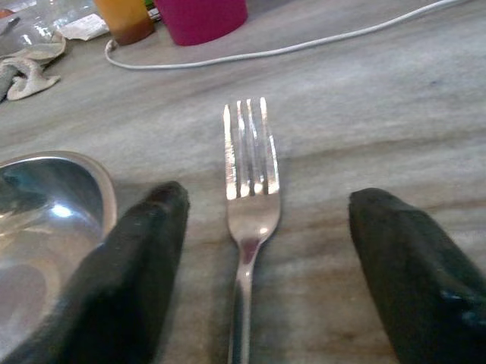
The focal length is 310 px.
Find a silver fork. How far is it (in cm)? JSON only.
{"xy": [252, 171], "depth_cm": 14.0}
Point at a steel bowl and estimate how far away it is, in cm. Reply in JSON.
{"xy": [58, 201], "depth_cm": 14.7}
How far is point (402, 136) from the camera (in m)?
0.13
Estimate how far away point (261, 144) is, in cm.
15.2
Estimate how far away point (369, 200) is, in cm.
9.5
